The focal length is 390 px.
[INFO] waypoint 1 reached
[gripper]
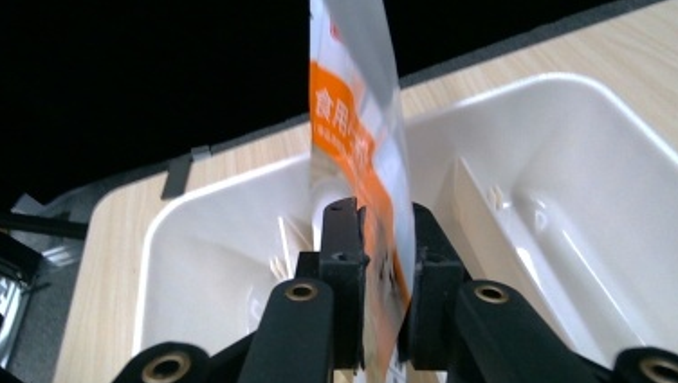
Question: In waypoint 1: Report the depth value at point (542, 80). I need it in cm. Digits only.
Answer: 19.7

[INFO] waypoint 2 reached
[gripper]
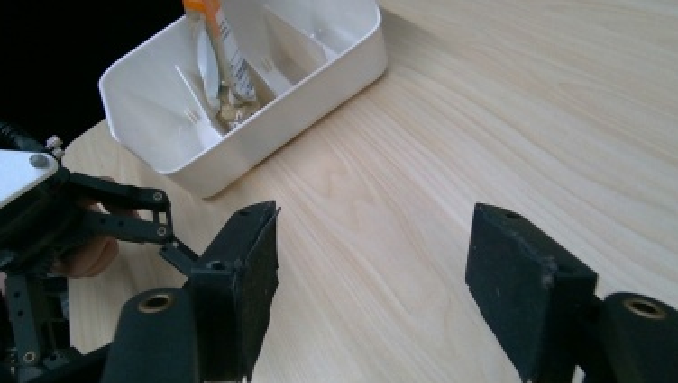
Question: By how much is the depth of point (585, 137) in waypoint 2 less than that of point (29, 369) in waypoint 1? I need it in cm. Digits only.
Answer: 73.8

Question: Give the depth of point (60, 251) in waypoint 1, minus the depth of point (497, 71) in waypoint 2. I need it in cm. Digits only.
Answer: 91.3

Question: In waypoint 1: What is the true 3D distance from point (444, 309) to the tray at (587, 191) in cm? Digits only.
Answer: 17.9

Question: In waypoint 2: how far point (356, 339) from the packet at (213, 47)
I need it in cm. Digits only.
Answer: 25.0

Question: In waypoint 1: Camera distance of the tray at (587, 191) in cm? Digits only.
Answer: 21.2

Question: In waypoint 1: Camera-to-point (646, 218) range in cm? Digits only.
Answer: 17.5

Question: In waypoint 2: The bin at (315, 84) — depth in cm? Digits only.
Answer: 31.9

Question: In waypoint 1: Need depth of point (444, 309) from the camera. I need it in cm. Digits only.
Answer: 7.5

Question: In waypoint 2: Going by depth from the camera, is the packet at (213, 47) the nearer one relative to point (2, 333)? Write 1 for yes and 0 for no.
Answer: 0

